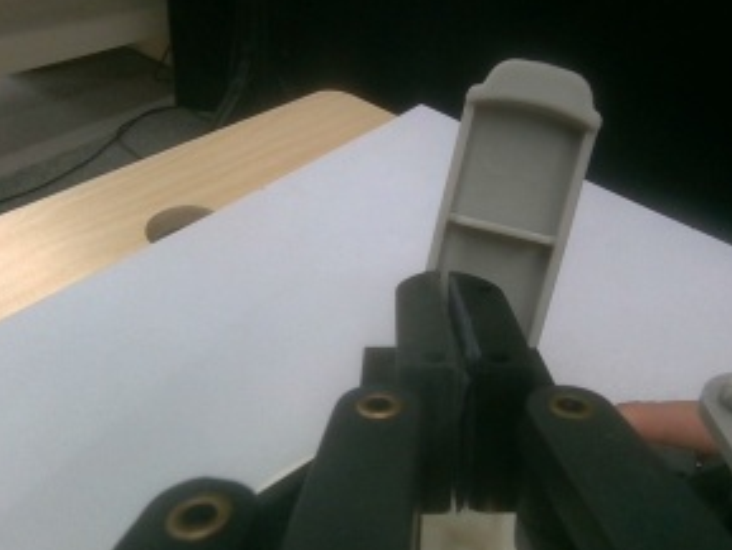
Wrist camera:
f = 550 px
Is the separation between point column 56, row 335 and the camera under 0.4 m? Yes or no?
Yes
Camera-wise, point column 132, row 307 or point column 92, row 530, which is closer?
Point column 92, row 530 is in front.
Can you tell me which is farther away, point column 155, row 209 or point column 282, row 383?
That's point column 155, row 209.
